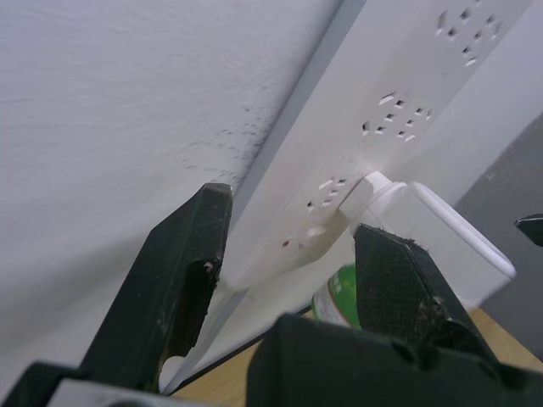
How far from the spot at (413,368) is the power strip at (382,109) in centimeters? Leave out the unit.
12.2

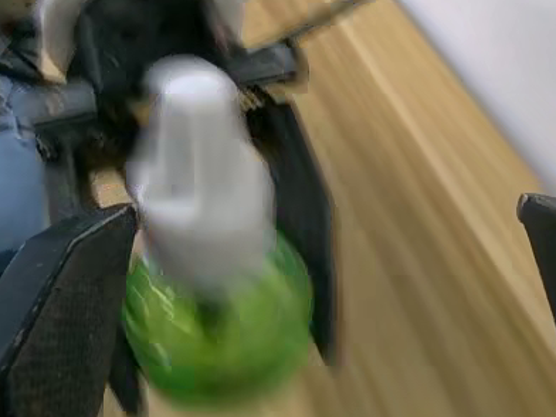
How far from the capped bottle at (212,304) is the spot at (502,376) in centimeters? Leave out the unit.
22.4

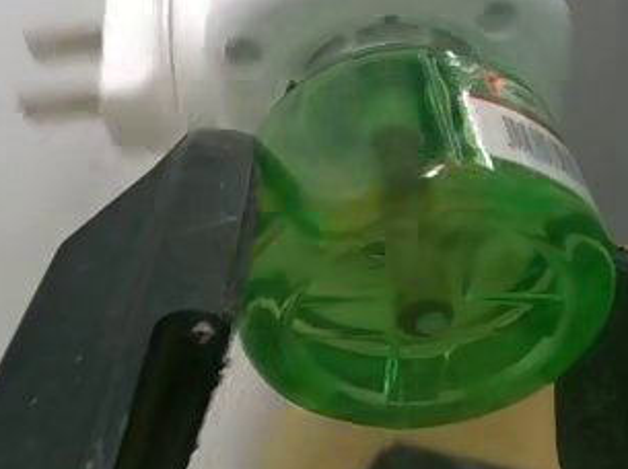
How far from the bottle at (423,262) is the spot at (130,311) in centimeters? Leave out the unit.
3.5

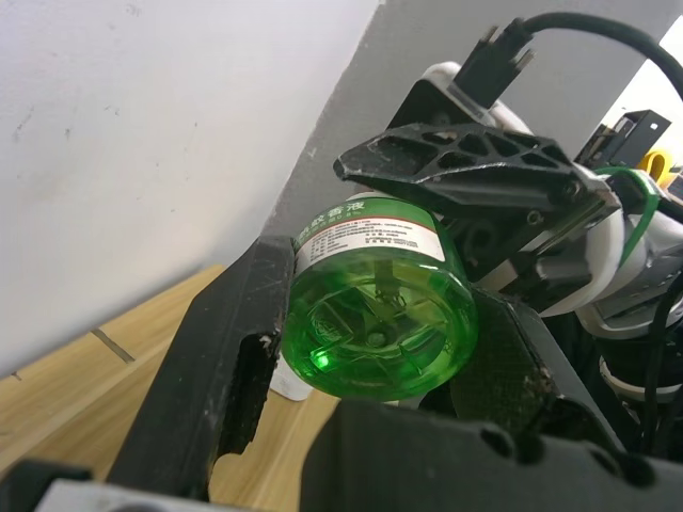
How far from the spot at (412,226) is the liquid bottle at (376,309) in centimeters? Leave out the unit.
1.9

